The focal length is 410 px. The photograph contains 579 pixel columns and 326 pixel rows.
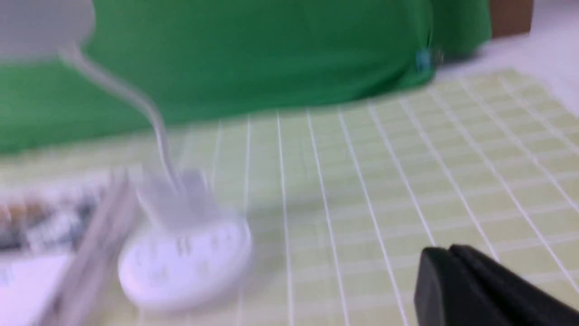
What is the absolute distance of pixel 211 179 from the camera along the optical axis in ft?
1.865

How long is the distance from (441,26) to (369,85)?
147 millimetres

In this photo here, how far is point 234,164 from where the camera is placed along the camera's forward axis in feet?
1.935

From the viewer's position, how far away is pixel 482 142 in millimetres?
518

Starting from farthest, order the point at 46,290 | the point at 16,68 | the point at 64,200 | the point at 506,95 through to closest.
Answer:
the point at 16,68
the point at 506,95
the point at 64,200
the point at 46,290

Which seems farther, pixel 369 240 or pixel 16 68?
pixel 16 68

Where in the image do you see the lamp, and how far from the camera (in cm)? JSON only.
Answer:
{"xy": [185, 267], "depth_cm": 39.9}

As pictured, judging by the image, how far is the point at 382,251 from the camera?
413 millimetres

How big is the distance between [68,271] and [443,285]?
42.8cm

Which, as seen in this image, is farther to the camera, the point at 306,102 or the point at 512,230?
the point at 306,102

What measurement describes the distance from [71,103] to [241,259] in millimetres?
480

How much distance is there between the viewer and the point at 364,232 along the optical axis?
0.437 metres

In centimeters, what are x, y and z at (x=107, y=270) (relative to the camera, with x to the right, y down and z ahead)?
(-21.0, 11.0, 45.6)

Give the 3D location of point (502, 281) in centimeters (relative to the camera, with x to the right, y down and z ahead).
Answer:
(4.1, 2.2, 8.2)

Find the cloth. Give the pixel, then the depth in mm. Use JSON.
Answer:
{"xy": [362, 57], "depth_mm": 655}

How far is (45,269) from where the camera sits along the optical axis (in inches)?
16.56

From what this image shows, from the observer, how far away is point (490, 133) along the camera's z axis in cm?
53.0

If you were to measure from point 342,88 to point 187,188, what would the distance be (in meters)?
0.348

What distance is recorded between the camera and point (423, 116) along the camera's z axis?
0.593 metres
